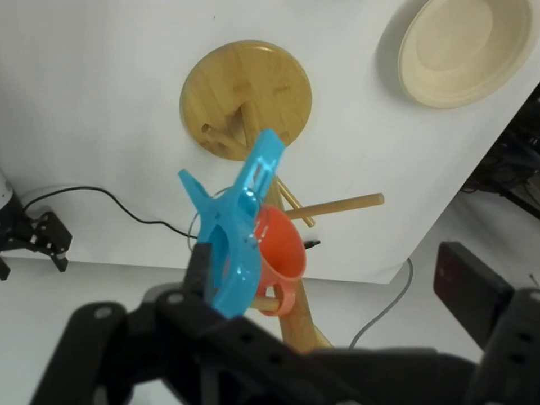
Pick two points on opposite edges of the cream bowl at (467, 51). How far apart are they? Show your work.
True span ≈ 15.8 cm
Opposite edges: (398, 54), (529, 54)
Span in pixels = 529 - 398 = 131 px
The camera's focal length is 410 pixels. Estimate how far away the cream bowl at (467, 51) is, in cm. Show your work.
Distance from the camera = focal length · true span / span in pixels = 410 · 15.8 / 131 = 49.5 cm
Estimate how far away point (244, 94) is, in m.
0.495
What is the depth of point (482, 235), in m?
1.127
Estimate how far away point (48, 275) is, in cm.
67.0
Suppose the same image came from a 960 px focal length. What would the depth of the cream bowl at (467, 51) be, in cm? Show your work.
Distance from the camera = focal length · true span / span in pixels = 960 · 15.8 / 131 = 115.8 cm
